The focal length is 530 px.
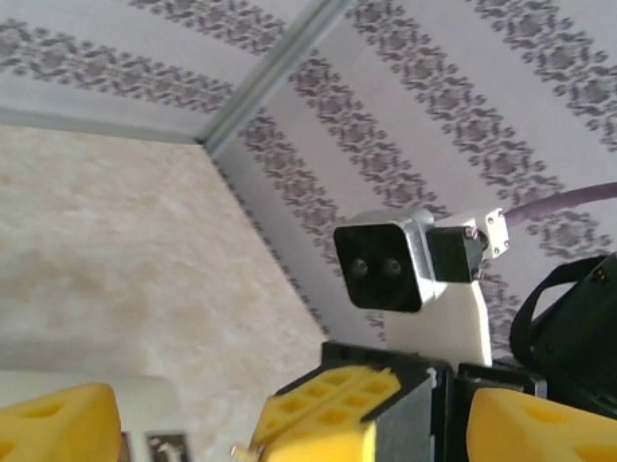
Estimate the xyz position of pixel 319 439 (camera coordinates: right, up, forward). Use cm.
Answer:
(0.3, -6.8, 17.3)

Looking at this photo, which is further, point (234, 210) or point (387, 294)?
point (234, 210)

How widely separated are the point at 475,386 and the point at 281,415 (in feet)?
0.26

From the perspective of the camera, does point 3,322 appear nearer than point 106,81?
Yes

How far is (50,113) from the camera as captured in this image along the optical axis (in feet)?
2.21

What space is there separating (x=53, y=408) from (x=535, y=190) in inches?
27.72

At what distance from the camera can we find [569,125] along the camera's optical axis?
2.204 feet

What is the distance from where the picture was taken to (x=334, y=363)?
0.25 metres

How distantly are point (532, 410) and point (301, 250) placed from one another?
30.96 inches

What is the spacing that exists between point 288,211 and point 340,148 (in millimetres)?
138

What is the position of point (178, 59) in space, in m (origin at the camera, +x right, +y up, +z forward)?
(-0.186, 0.245, 0.743)

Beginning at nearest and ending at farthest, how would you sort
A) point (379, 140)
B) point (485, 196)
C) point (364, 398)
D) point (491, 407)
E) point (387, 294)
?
point (491, 407)
point (364, 398)
point (387, 294)
point (485, 196)
point (379, 140)

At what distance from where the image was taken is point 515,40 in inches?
27.40

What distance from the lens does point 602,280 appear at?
0.25 m

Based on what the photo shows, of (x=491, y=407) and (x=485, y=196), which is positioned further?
(x=485, y=196)

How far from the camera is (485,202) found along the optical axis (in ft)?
2.38

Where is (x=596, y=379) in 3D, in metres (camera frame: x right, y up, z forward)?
(0.130, -0.067, 0.243)

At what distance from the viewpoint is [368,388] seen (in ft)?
0.68

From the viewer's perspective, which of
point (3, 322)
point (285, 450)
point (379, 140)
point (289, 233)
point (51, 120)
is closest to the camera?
point (285, 450)

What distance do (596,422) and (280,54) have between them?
0.84 m

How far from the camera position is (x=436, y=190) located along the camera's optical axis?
2.492 ft

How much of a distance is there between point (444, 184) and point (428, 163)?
3.9 centimetres

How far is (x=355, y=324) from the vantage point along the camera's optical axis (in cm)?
82.6
